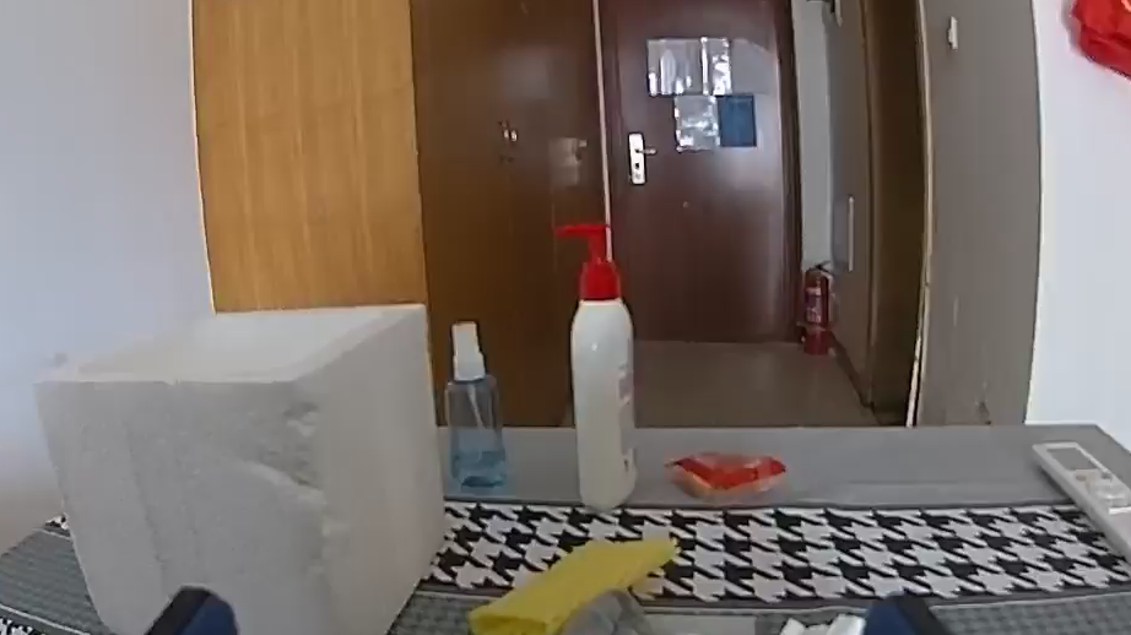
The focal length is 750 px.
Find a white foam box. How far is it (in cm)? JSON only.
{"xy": [247, 486], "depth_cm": 31.8}
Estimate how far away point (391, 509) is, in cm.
40.1
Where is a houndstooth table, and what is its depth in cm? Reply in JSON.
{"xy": [977, 553], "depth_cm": 41.1}
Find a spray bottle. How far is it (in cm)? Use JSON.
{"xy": [474, 423], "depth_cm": 56.2}
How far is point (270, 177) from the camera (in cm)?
160.0
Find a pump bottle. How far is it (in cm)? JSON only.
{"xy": [602, 380], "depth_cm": 49.9}
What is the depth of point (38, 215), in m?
1.156
